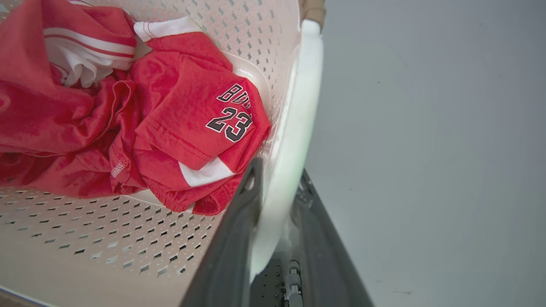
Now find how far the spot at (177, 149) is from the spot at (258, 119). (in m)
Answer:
~0.088 m
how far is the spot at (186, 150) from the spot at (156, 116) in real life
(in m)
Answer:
0.044 m
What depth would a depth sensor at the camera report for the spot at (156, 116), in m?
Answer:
The camera is 0.207 m from the spot at (156, 116).
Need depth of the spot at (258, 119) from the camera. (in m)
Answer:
It's about 0.229 m away.
